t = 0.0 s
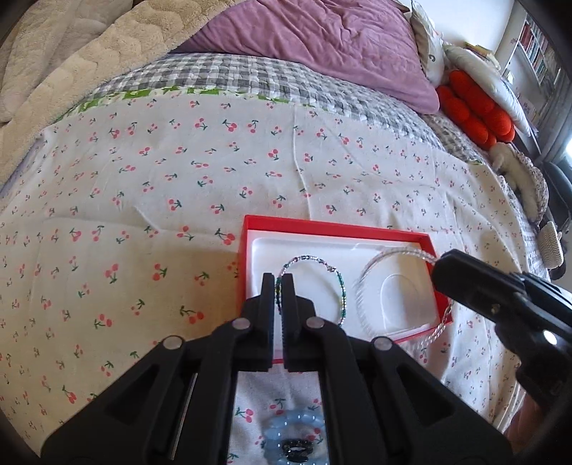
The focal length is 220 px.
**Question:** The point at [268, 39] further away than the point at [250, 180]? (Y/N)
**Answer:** Y

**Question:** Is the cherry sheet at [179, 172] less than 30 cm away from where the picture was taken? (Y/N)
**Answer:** Y

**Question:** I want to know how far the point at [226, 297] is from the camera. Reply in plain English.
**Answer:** Depth: 16.4 cm.

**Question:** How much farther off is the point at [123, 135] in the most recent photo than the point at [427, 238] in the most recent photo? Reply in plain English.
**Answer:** By about 3.2 cm.

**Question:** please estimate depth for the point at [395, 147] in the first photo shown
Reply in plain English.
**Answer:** About 31.1 cm from the camera.

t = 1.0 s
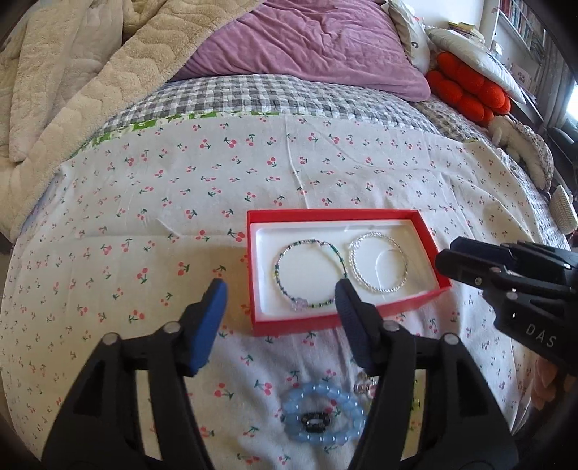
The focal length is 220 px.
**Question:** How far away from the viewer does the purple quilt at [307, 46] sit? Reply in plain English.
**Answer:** Depth: 42.8 cm.

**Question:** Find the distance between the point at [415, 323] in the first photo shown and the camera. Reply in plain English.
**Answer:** 14.8 cm, roughly.

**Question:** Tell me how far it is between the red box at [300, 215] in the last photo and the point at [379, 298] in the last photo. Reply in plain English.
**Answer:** It's about 9.9 cm.

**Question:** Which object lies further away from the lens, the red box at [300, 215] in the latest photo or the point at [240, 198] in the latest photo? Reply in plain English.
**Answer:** The point at [240, 198] in the latest photo lies farther out.

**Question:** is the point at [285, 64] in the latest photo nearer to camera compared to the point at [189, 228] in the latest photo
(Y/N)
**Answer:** N

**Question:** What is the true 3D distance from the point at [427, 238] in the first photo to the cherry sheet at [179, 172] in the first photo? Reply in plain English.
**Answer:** Around 25.2 cm.

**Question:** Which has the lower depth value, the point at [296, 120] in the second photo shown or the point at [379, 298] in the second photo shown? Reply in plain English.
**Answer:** The point at [379, 298] in the second photo shown is closer to the camera.

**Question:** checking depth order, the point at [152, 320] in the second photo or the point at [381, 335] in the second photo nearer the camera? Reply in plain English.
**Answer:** It's the point at [381, 335] in the second photo.

